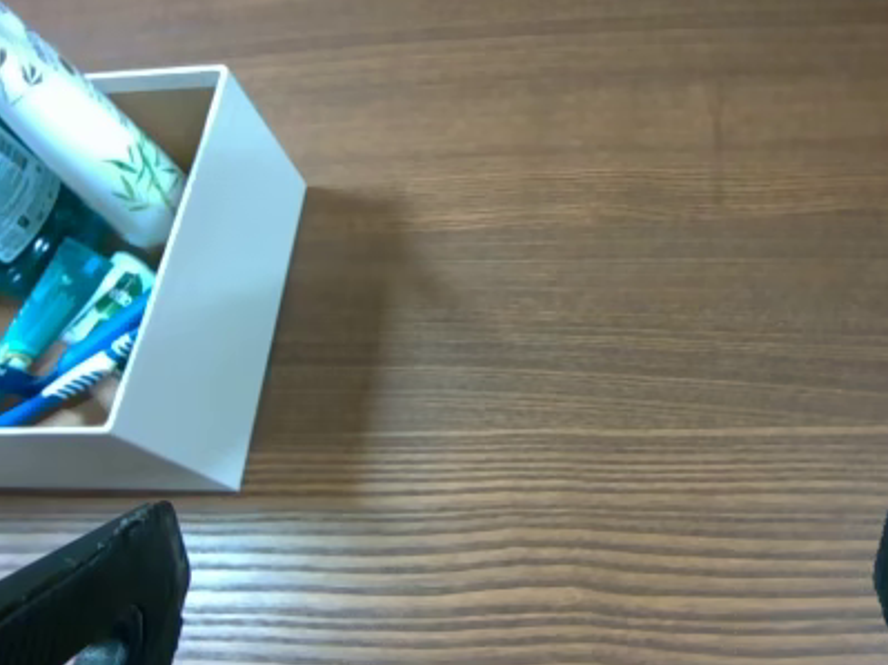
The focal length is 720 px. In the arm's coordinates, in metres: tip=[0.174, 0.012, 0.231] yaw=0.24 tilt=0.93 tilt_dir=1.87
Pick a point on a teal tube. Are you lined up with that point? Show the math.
Teal tube: at (74, 274)
Going straight down, the gripper lands at: (598, 625)
Error right in the picture ≈ -0.261 m
Error up in the picture ≈ 0.159 m
Picture right, in the arm's axes = (cos(yaw), sin(yaw)) = (cos(0.24), sin(0.24)) = (0.971, 0.238)
Picture up, in the arm's axes = (-sin(yaw), cos(yaw)) = (-0.238, 0.971)
Move = error right × picture right + error up × picture up = -0.261 × (0.971, 0.238) + 0.159 × (-0.238, 0.971) = (-0.291, 0.092) m
Goal = tip + move = (0.174, 0.012) + (-0.291, 0.092) = (-0.117, 0.104) m
Length of the move = √((-0.291)² + 0.092²) = 0.305 m
Lined up (within 0.02 m)? 0.305 ≥ 0.02, so no
